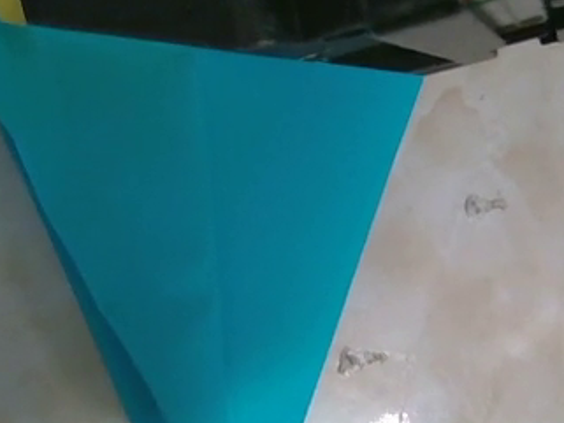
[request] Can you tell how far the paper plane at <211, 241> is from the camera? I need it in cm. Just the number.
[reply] 14.7
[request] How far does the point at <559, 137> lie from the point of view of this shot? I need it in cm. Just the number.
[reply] 19.2
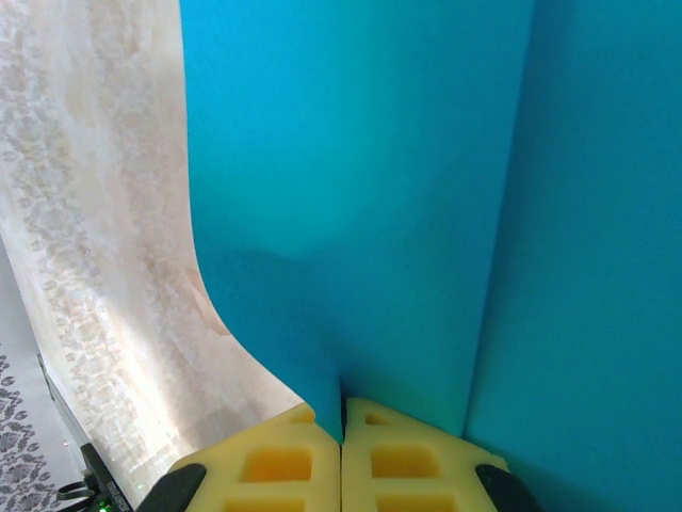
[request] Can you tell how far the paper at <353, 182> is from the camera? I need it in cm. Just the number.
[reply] 6.6
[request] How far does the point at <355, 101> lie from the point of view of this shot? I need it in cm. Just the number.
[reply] 6.2
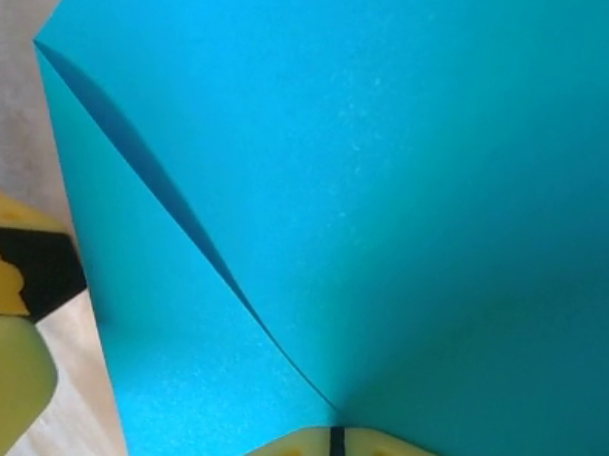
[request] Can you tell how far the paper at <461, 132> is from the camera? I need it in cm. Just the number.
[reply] 6.6
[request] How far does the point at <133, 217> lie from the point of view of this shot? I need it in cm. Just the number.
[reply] 11.6
